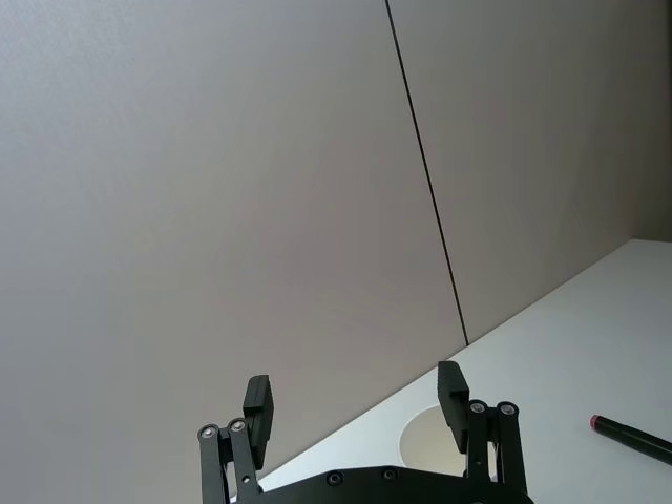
the point at <292, 365> depth - 50 cm
the point at <399, 124> depth - 52 cm
the point at <351, 18> depth estimate - 47 cm
distance camera to the point at <424, 81> - 53 cm
estimated depth of the point at <539, 237> - 66 cm
the point at <299, 268> camera depth - 49 cm
lens-to-point at <377, 290> distance - 54 cm
